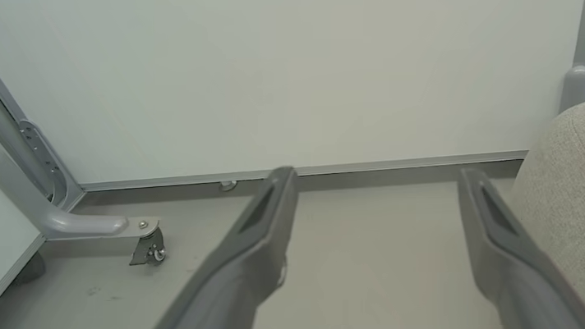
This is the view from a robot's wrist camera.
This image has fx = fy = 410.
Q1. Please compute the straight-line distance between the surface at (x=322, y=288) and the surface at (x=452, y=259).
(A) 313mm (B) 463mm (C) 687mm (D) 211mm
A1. D

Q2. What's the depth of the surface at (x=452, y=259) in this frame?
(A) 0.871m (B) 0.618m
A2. B

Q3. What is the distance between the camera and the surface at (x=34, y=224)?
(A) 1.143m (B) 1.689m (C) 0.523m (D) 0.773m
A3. D

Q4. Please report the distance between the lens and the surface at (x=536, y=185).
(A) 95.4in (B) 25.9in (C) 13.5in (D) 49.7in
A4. C

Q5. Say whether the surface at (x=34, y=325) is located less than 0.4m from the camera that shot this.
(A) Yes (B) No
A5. B

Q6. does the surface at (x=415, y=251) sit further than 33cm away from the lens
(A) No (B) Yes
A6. B

